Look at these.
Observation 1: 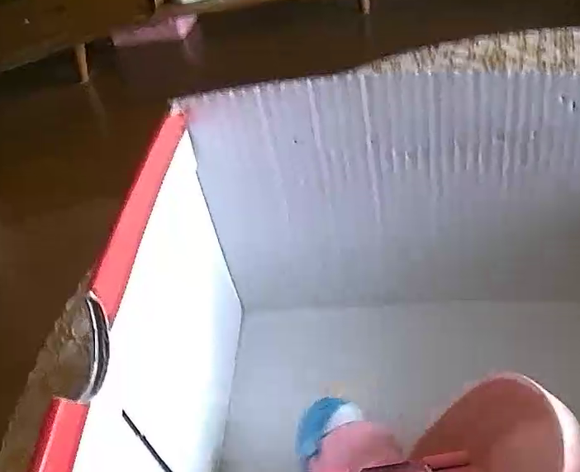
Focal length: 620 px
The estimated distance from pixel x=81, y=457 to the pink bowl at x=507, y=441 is 11.0 centimeters.
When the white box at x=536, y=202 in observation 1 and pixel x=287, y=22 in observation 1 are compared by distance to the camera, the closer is the white box at x=536, y=202 in observation 1.
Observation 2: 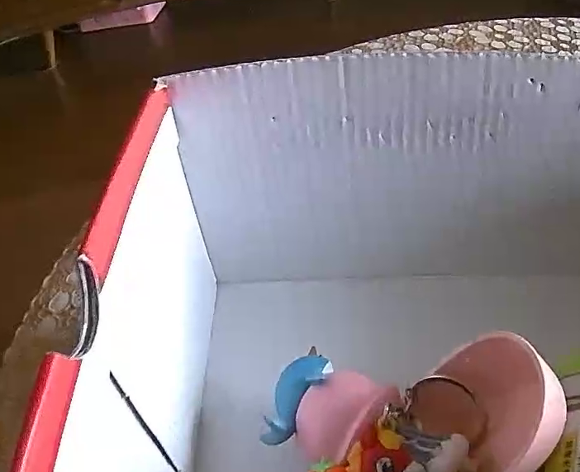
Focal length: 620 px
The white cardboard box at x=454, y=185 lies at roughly 23.3 centimeters from the camera.
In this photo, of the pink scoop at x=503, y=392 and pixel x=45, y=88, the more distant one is pixel x=45, y=88.
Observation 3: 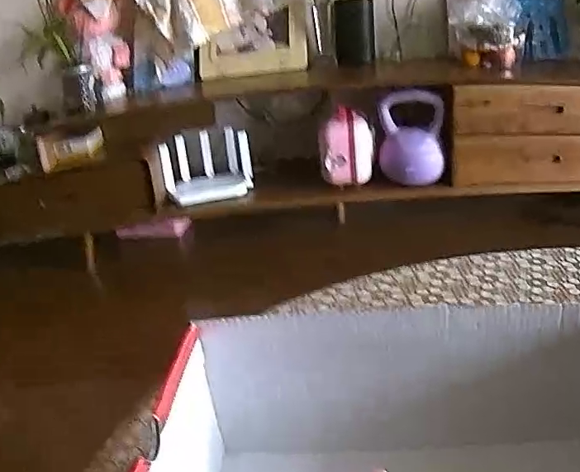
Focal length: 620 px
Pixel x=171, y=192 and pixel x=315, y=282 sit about 52.1 centimeters from each other.
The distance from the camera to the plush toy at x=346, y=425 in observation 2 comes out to 18.9 centimeters.
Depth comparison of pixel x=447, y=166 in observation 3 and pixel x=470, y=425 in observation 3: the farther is pixel x=447, y=166 in observation 3.
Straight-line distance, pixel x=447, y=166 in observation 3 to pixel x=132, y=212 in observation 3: 90.7 centimeters.
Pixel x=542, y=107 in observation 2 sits 20.5 centimeters from the camera.
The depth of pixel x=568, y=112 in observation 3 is 157.3 centimeters.
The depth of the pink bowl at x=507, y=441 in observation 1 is 15.3 centimeters.
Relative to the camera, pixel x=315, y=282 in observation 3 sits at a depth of 164.4 centimeters.
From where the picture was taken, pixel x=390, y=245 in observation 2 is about 25.7 centimeters away.
